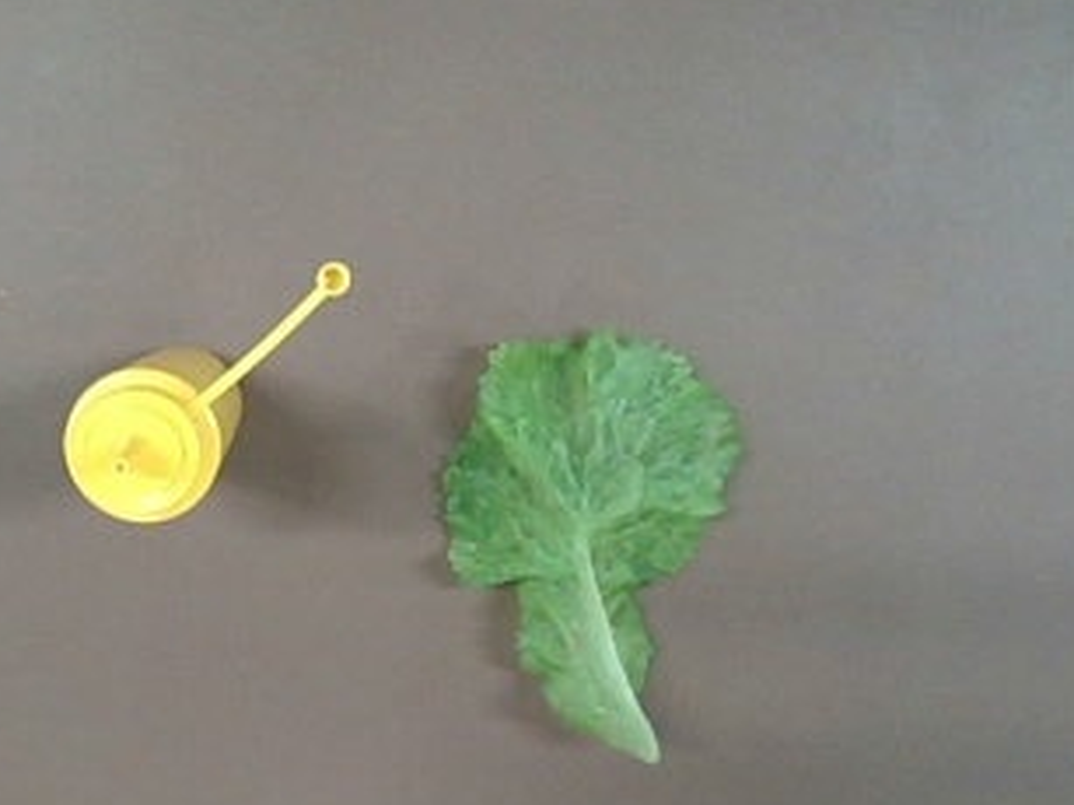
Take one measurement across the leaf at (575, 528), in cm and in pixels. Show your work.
Actual span ≈ 14.0 cm
Opposite edges: (536, 676), (626, 338)
Span in the image = sqrt((626 - 536)^2 + (676 - 338)^2) = 350 px
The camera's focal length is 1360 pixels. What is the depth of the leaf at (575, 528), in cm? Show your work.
Distance from the camera = focal length * actual span / span in the image = 1360 * 14.0 / 350 = 54.4 cm
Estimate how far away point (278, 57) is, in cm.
52.4
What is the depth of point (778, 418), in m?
0.554
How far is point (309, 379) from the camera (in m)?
0.550
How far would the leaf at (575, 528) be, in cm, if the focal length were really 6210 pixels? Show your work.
Distance from the camera = focal length * actual span / span in the image = 6210 * 14.0 / 350 = 248.4 cm
